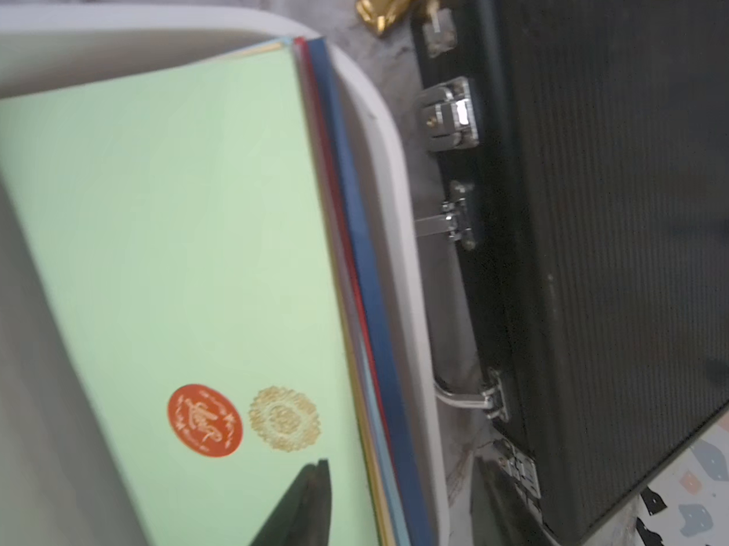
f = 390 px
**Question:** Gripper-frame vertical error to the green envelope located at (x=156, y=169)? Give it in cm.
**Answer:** The gripper should go 5.8 cm up.

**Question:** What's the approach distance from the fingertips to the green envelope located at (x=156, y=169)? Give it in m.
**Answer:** Looks like 0.052 m.

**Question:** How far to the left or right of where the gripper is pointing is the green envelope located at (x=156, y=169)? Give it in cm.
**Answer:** Roughly 7.4 cm to the left.

